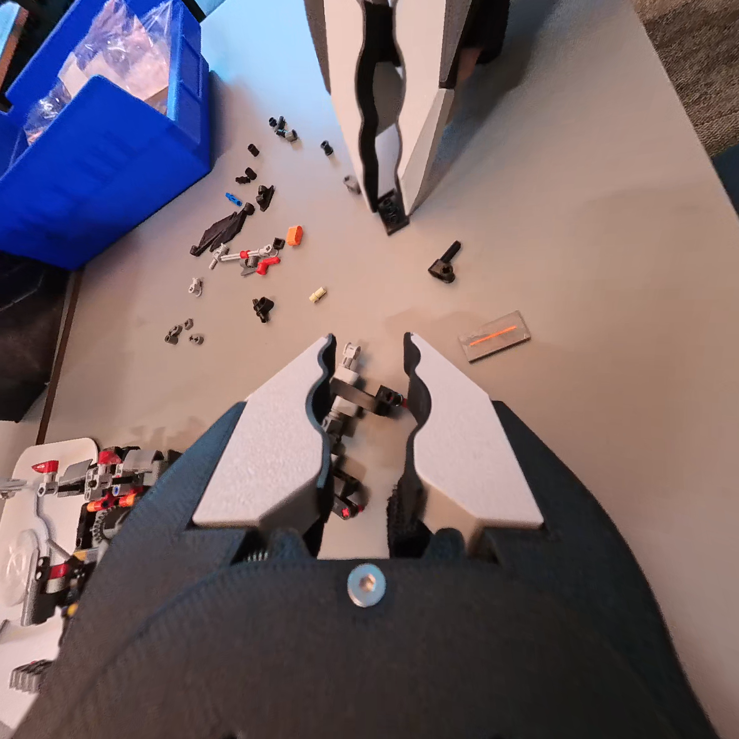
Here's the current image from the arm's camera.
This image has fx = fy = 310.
The table located at (560, 239) — depth? Measure in centimeters.
16.1

Tell me the distance from the viewpoint to the grey-black sub-assembly located at (351, 396). Measure in centimeters.
17.4

Which is closer to where the photo was taken from, the surface at (571, 68) or the surface at (426, 403)?
surface at (426, 403)

Please determine how far apart the grey-black sub-assembly located at (351, 396) and the table located at (560, 239) are. Measure in centimeters.
13.7

